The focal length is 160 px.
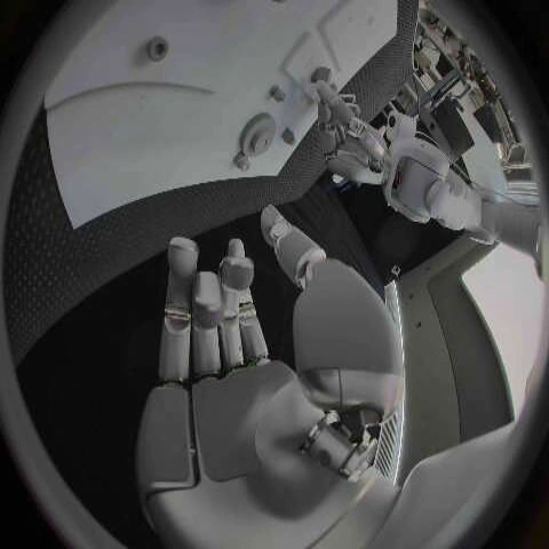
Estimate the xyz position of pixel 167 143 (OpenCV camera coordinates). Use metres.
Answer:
(-0.103, -0.105, 0.113)

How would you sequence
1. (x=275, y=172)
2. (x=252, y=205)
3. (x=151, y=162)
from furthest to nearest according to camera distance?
1. (x=252, y=205)
2. (x=275, y=172)
3. (x=151, y=162)

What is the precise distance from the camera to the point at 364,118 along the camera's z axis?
14.12 inches

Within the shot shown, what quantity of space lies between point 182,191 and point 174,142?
74 mm

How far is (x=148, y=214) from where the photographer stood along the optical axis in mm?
163

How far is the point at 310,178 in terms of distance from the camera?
22.80 inches

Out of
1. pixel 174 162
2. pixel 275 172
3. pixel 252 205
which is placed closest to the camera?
pixel 174 162

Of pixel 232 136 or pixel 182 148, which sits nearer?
pixel 182 148

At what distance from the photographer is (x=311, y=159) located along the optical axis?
419mm

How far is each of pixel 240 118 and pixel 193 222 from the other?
17.6cm

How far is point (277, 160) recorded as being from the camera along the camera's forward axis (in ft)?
0.99

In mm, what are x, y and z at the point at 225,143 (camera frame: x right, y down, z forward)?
(-58, -138, 171)

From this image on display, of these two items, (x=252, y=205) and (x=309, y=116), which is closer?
(x=309, y=116)

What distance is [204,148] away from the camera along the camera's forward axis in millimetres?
153

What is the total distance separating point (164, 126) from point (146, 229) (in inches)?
5.13

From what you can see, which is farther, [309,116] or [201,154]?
[309,116]

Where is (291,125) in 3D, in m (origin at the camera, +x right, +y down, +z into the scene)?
(0.037, -0.211, 0.224)

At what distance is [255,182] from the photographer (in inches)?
12.70

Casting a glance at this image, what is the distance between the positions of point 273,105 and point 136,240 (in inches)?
9.88

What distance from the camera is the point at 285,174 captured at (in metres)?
0.39

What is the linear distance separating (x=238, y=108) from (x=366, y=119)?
20.68 inches

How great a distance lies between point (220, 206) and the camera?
0.969 feet

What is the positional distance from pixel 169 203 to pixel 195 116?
10.8 centimetres
